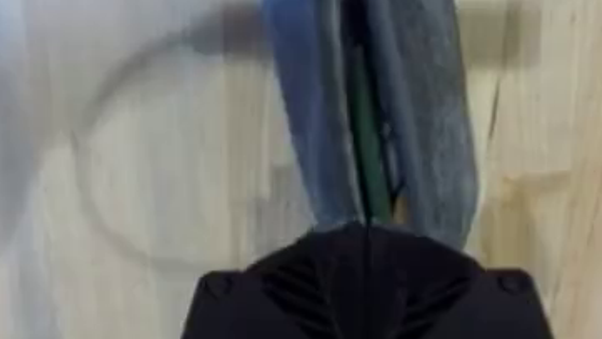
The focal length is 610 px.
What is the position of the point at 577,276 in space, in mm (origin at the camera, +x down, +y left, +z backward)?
(61, -157, -331)

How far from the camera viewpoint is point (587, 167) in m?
0.31

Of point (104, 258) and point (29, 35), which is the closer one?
point (29, 35)

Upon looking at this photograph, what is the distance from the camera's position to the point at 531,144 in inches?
12.21

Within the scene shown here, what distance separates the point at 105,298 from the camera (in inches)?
13.28

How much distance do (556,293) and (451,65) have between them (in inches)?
6.78

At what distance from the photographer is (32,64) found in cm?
30.3

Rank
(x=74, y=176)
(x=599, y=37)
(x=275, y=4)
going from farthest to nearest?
(x=74, y=176) → (x=599, y=37) → (x=275, y=4)

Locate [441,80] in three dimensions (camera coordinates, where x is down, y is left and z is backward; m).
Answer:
(-0.033, -0.053, -0.227)

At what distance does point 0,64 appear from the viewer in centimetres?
30.4

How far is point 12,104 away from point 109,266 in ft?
0.30

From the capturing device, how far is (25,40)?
0.30m

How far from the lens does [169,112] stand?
0.31 metres

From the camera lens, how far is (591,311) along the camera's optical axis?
1.105 feet

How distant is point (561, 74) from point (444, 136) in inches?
4.27

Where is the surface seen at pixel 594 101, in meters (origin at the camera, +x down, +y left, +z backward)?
(-0.035, -0.151, -0.303)

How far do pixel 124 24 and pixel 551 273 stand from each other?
0.26m

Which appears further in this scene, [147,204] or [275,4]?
[147,204]

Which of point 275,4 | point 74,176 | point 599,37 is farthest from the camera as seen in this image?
point 74,176

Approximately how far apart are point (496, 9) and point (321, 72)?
0.13m

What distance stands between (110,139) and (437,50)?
171 mm

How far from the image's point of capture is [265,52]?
11.79 inches

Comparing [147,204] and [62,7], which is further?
[147,204]
